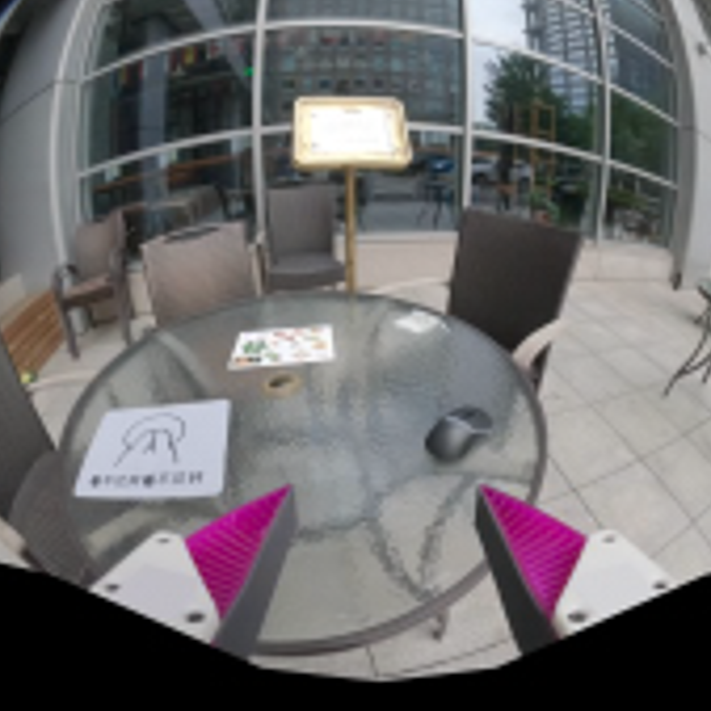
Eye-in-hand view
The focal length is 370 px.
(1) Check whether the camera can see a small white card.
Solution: yes
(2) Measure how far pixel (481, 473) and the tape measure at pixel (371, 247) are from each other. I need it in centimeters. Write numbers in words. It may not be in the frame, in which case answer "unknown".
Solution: unknown
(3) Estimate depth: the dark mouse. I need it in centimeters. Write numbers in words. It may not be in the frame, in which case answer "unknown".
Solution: forty-nine centimetres
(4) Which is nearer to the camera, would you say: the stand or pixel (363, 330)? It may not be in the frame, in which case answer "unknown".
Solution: pixel (363, 330)
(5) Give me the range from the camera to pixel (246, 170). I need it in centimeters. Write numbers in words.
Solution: two hundred seventy-six centimetres
